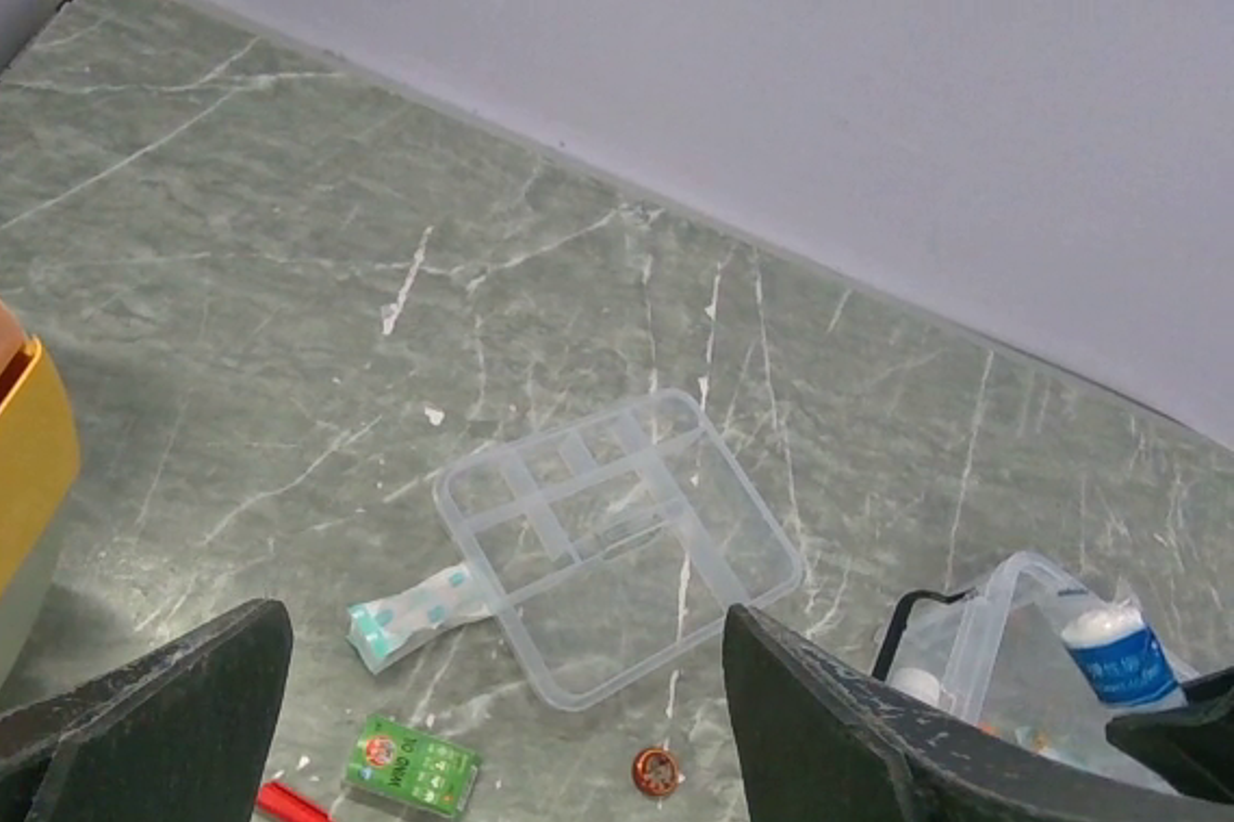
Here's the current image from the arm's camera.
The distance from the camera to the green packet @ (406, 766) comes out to 0.412 m.
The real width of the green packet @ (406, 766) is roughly 0.034 m.
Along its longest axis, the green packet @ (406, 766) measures 0.062 m.
